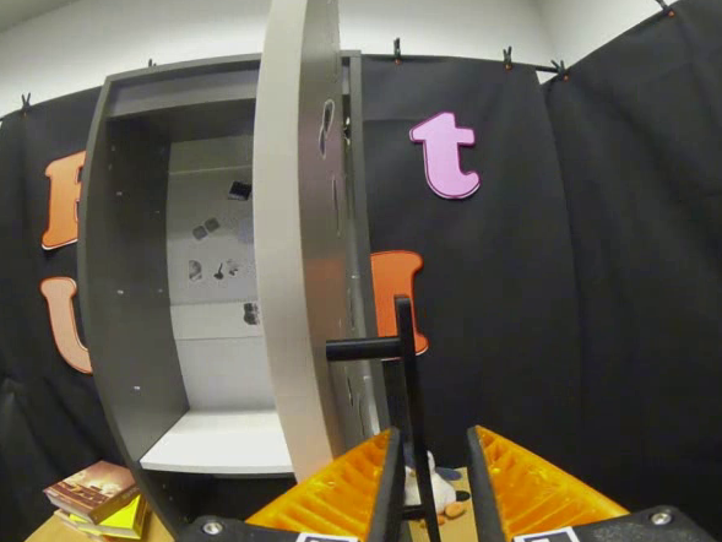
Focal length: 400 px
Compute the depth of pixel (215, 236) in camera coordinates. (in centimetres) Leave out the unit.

74.7

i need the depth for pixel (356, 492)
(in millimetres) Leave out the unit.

100

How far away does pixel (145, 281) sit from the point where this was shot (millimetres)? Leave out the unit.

607

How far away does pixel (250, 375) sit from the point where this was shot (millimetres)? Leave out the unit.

723

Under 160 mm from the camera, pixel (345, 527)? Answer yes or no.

yes

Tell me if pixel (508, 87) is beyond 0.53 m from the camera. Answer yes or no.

yes

